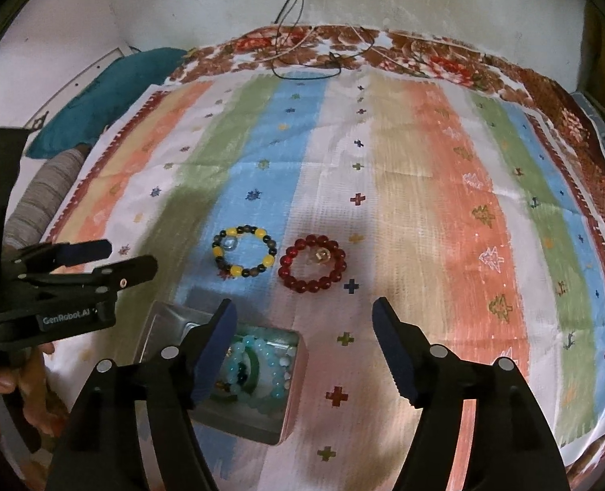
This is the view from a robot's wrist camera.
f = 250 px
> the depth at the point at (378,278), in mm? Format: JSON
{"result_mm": 255}
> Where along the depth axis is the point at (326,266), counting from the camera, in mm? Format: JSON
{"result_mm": 268}
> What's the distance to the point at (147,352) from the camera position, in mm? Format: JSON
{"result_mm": 179}
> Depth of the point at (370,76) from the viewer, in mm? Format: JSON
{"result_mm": 498}
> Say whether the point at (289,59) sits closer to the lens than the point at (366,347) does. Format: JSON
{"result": false}
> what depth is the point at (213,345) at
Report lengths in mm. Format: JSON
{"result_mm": 86}
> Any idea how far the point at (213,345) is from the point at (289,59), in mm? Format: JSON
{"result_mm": 799}
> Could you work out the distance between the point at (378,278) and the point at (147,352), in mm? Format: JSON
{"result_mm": 244}
